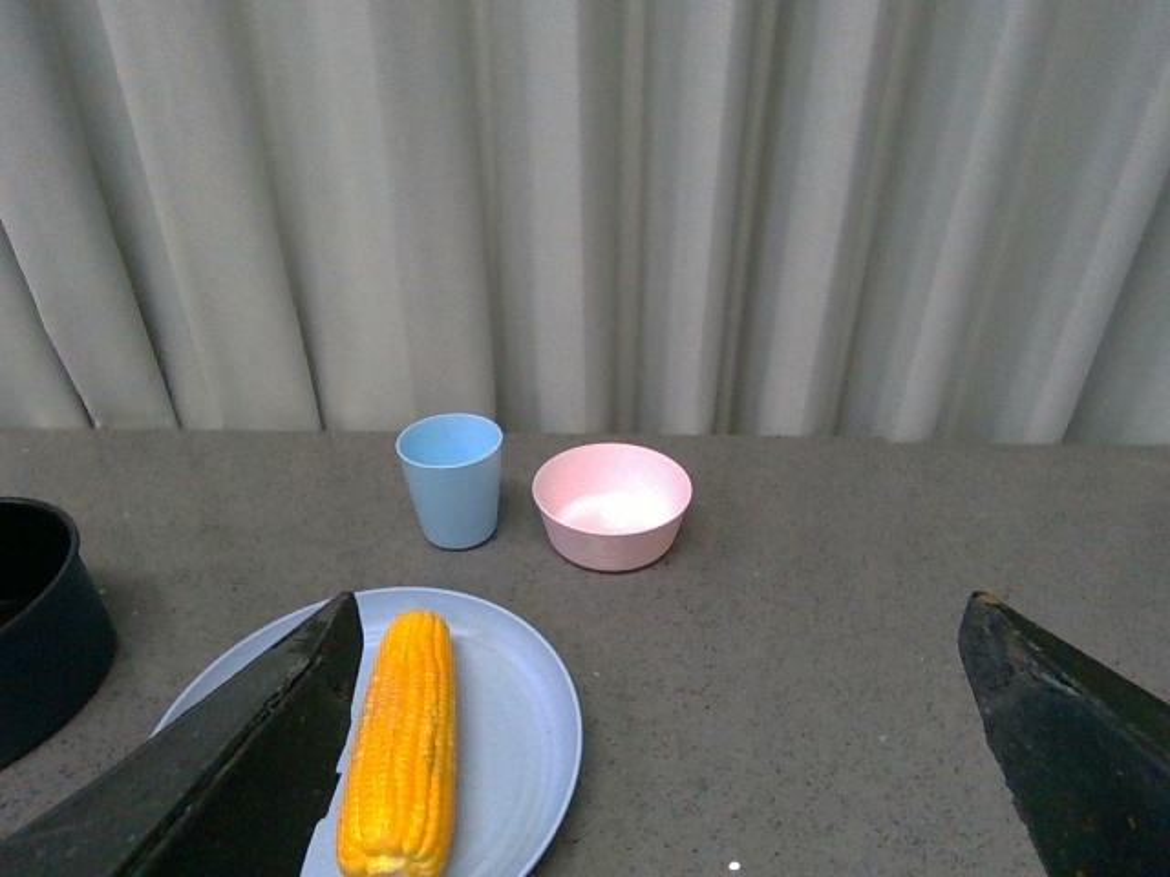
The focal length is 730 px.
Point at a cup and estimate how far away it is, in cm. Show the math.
Location: (465, 483)
Endpoints: (448, 413), (448, 549)
Span in pixels = 549 - 413 = 136 px
Actual span ≈ 10.5 cm
Depth = focal length × actual span / span in pixels = 730 × 10.5 / 136 = 56.4 cm
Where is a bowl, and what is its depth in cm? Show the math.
Location: (611, 497)
Endpoints: (538, 507), (686, 507)
Span in pixels = 686 - 538 = 148 px
Actual span ≈ 11.2 cm
Depth = focal length × actual span / span in pixels = 730 × 11.2 / 148 = 55.2 cm
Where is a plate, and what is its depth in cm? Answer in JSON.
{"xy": [518, 695], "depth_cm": 42.3}
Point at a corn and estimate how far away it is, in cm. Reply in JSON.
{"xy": [395, 826], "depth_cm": 31.1}
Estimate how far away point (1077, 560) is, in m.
0.545
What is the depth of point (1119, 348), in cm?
66.5
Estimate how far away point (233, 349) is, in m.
0.661
